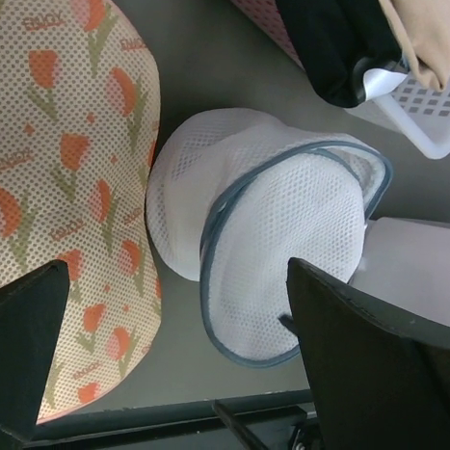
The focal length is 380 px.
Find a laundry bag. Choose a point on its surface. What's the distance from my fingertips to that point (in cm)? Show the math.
Where the fingertips would meet: pixel (175, 267), depth ≈ 14.9 cm
Laundry bag: pixel (251, 192), depth ≈ 23.2 cm
Forward = object depth − fingertip depth = 23.2 − 14.9 = 8.3 cm
Right of the fingertips ≈ 4.7 cm
Down from the fingertips ≈ -3.6 cm
Straight-line distance = √(forward² + right² + down²) = √(8.3² + 4.7² + (-3.6)²) = 10.2 cm
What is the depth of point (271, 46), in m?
0.351
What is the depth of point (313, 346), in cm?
11.9
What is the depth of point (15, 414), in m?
0.102
